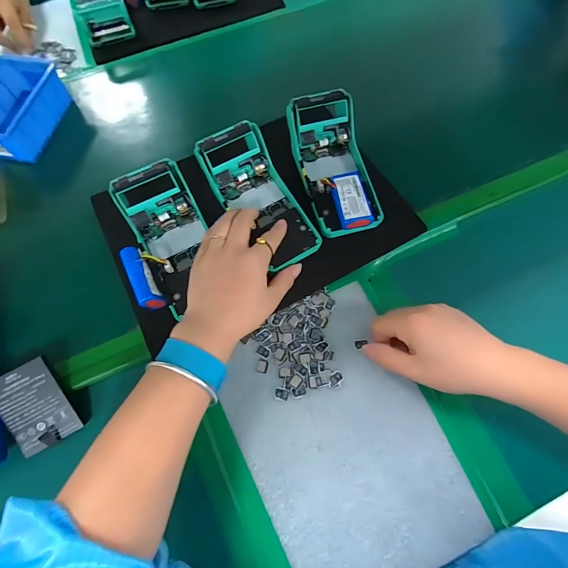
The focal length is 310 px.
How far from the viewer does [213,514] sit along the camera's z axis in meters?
0.30

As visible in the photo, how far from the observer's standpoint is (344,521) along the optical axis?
0.941 feet

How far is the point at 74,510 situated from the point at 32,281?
33.3 cm

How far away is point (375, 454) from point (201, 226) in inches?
12.14

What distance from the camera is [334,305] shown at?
1.182 feet

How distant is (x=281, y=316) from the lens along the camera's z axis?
0.36 meters

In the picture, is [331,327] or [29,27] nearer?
[331,327]

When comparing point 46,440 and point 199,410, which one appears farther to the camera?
point 46,440

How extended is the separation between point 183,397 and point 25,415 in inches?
7.79

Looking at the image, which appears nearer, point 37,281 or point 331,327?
point 331,327

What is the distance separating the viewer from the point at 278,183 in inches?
15.07

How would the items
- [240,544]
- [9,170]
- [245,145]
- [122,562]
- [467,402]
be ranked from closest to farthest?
[122,562] < [240,544] < [467,402] < [245,145] < [9,170]

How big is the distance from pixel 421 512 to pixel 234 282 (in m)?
0.28

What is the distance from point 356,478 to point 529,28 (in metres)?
0.97

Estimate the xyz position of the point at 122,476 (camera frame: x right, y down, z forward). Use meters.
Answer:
(-0.108, 0.128, 0.205)

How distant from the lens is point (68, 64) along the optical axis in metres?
0.53

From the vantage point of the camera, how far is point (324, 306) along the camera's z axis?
1.177 feet

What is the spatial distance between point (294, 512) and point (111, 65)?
2.358 ft

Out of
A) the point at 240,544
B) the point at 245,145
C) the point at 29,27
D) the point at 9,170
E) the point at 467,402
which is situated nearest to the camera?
the point at 240,544

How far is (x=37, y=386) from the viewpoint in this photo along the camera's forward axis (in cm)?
31.1

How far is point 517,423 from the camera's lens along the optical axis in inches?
12.34

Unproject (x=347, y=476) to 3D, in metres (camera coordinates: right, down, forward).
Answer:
(0.062, 0.188, 0.301)

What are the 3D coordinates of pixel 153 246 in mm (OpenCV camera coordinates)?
(-153, -44, 362)
